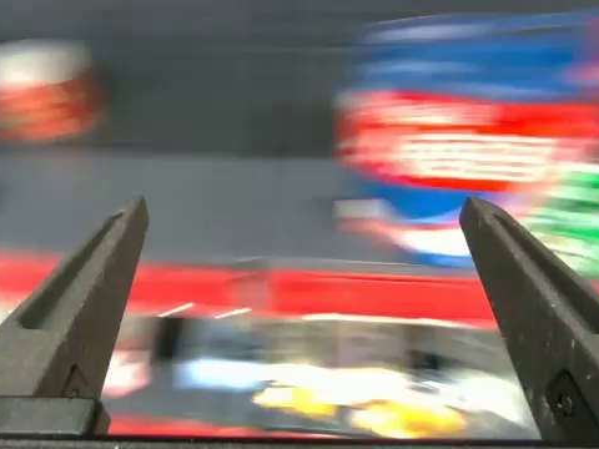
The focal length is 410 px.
Give the depth of the tubs at <21, 86> relative to the camera. I need it in mm.
398
Out of the spot at pixel <157, 373> and the spot at pixel <472, 414>, which one is the farther away?
spot at pixel <157, 373>
How far into the scene is the red-and-blue bag at <486, 137>, counting from the camera (mm)?
238
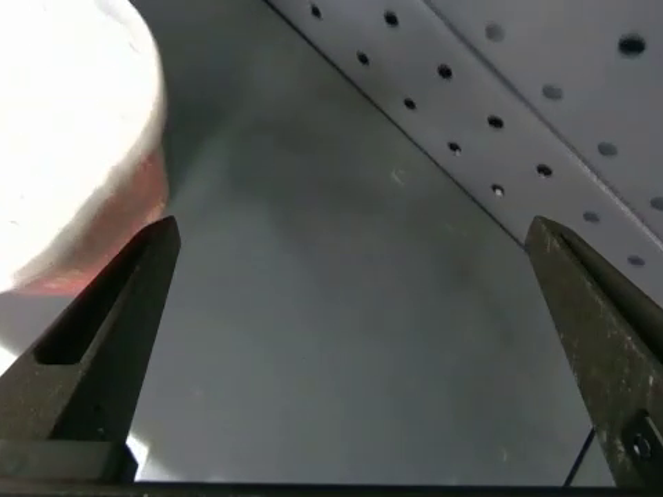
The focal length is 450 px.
Give the depth of the spot at pixel <210, 439> relative to the camera. I need it in mm.
146
How far into the scene is the spot at pixel <287, 134>, counting from the camera (mm)?
175
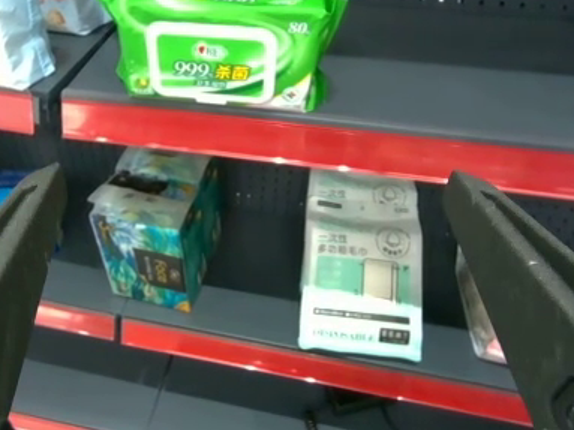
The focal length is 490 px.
Give the depth of the spot at pixel <96, 403> relative to the camera. I need it in mm.
917
How far into the scene is the green wipes pack at <222, 41>, counting from the camera (mm)?
409
